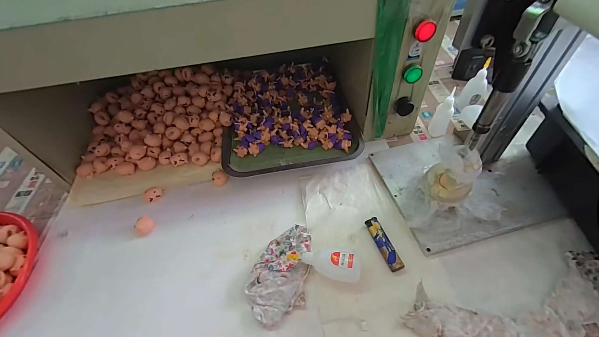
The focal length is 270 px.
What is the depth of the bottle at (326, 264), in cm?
37.9
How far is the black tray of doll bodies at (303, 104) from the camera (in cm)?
57.8
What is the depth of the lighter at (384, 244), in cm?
39.8
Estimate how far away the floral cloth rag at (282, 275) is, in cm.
38.5
